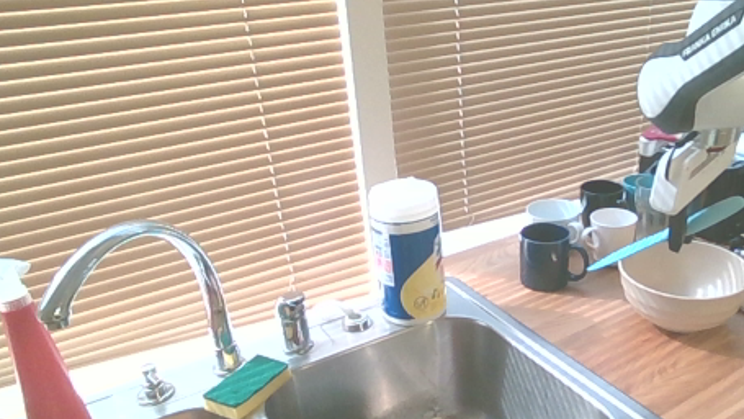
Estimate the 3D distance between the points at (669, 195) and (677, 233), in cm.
12.4
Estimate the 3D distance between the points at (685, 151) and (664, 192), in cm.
5.7
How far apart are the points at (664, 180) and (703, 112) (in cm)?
13.8
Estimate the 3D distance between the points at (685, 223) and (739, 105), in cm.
24.6
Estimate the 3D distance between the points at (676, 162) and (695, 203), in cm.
13.9
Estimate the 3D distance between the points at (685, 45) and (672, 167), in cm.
18.9
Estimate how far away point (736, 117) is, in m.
0.689
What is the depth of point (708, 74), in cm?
61.0
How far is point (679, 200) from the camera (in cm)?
81.4
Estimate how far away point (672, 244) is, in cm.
92.2
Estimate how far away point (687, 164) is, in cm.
79.1
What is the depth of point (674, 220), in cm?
89.5
